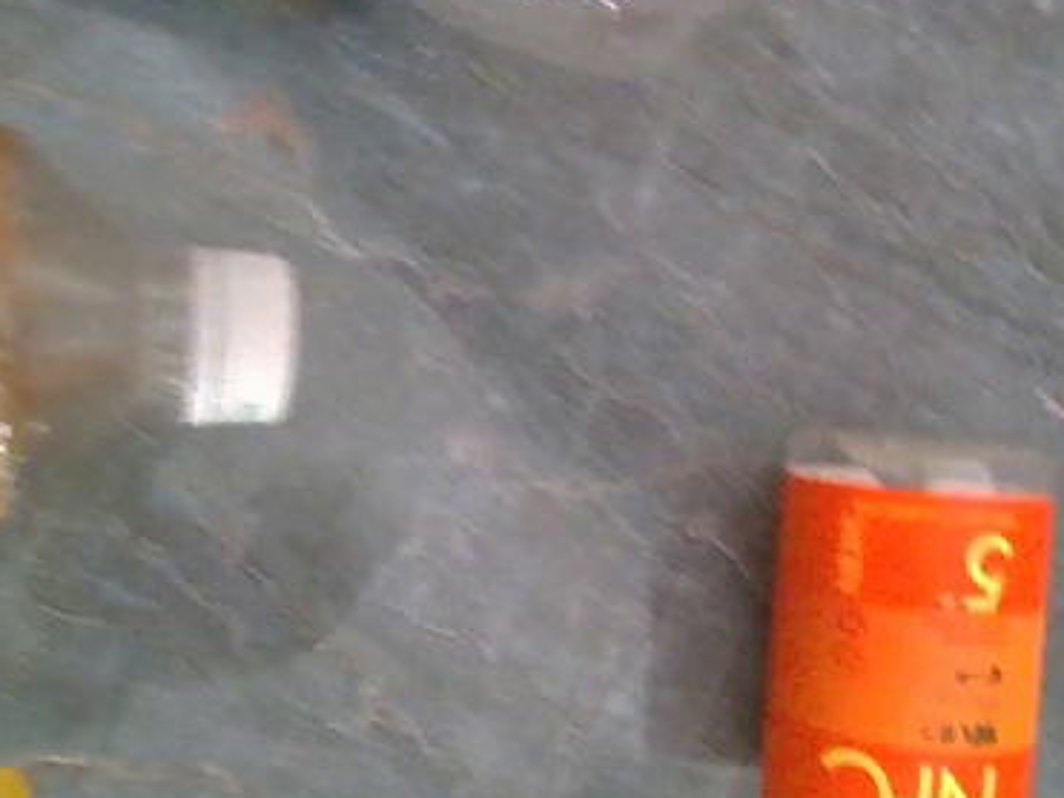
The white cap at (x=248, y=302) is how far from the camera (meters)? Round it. about 0.19 m
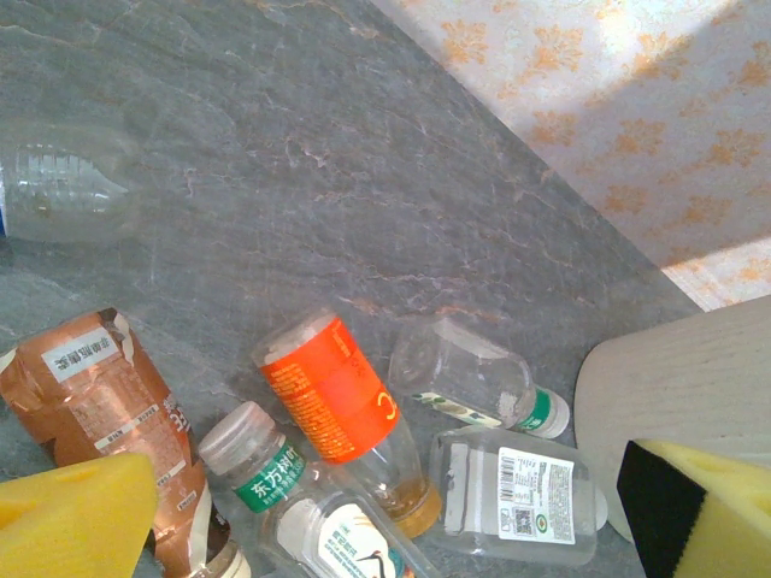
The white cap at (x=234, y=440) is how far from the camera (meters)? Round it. about 0.25 m
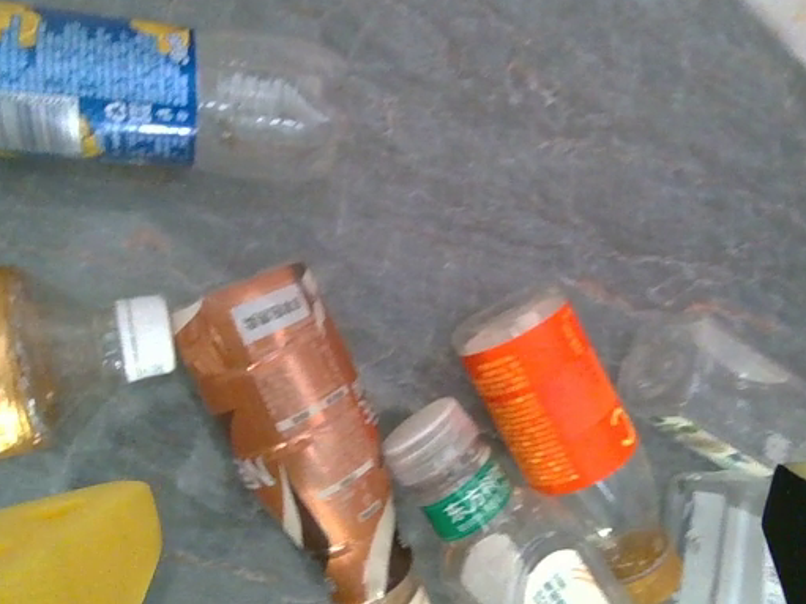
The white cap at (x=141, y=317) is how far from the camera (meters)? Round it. about 0.22 m
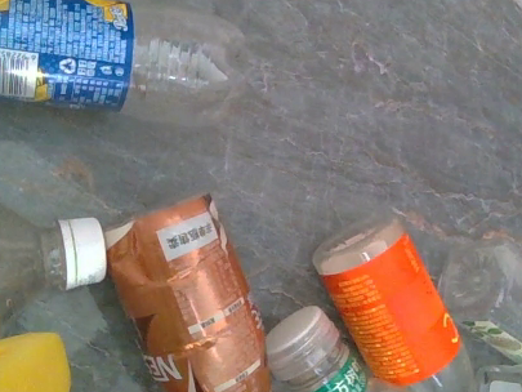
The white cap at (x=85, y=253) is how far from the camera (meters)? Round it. about 0.22 m
